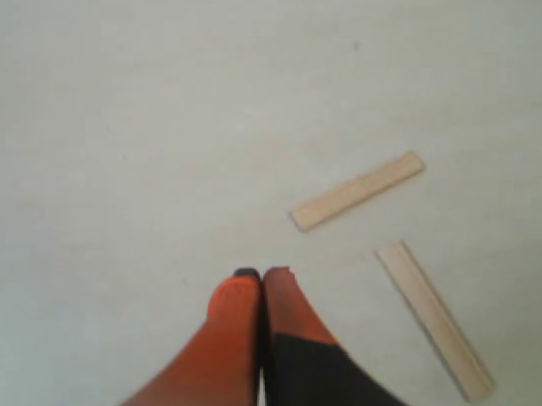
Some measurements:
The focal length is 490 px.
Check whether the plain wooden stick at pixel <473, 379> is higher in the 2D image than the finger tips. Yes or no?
No.

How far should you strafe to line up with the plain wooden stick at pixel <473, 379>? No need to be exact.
To line the gripper up with the plain wooden stick at pixel <473, 379>, it needs to move 14 cm right.

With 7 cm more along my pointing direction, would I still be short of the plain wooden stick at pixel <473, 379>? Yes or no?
yes

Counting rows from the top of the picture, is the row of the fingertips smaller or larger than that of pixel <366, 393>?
The row number is smaller for the fingertips.

